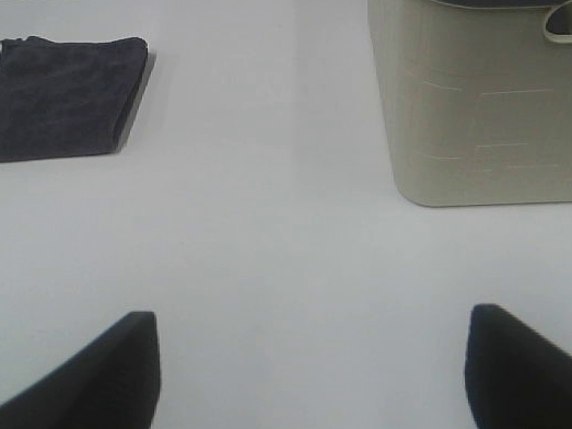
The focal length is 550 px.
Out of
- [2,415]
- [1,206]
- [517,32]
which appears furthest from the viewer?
[1,206]

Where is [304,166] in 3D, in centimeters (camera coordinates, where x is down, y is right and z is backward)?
(-4.2, 1.6, -47.9)

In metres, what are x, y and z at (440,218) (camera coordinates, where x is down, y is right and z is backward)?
(0.003, 0.123, -0.433)

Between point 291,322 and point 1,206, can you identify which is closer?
point 291,322

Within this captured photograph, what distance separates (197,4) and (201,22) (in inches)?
1.53

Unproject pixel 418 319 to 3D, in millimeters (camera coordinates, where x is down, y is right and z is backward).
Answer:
(73, 92, -379)

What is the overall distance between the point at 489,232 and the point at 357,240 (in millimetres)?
103

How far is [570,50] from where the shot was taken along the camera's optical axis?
0.299 meters

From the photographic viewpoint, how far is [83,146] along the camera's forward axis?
1.662 ft

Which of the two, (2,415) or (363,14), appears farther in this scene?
(363,14)

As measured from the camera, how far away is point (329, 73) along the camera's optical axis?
1.838 ft

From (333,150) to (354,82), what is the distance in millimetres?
100

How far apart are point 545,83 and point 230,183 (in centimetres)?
25.8

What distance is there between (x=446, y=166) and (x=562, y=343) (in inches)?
5.53

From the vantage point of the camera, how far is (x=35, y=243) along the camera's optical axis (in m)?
0.445

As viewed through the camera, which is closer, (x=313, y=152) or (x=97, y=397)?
(x=97, y=397)

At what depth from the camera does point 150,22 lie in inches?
25.19

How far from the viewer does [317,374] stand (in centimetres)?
36.0

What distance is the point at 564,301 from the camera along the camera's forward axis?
379 millimetres

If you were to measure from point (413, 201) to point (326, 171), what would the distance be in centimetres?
8.1

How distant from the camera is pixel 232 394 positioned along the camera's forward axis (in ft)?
1.168

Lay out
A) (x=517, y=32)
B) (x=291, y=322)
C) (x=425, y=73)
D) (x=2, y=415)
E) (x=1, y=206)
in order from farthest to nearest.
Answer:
1. (x=1, y=206)
2. (x=291, y=322)
3. (x=425, y=73)
4. (x=517, y=32)
5. (x=2, y=415)

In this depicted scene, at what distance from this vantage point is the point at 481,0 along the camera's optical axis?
27.3cm
